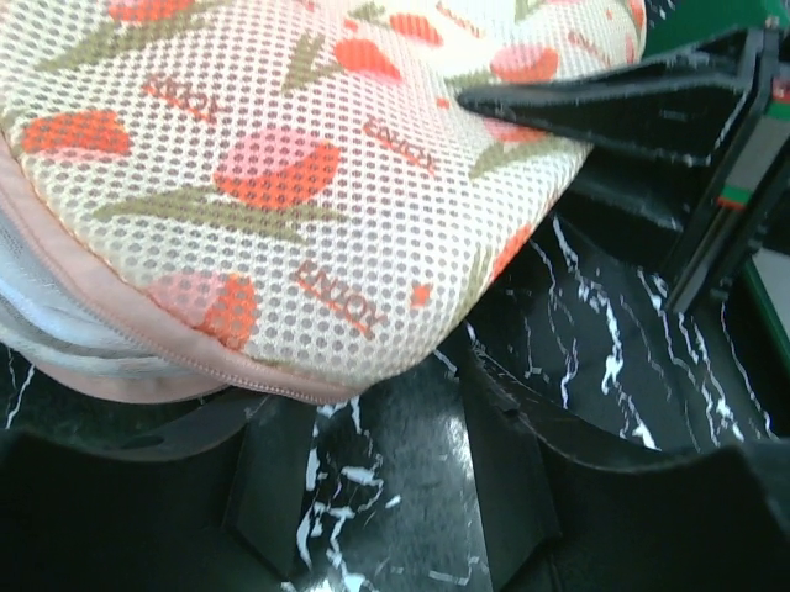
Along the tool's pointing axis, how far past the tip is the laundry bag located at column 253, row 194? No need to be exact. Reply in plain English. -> Something like 8 millimeters.
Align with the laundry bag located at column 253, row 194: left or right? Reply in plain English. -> Looks like left.
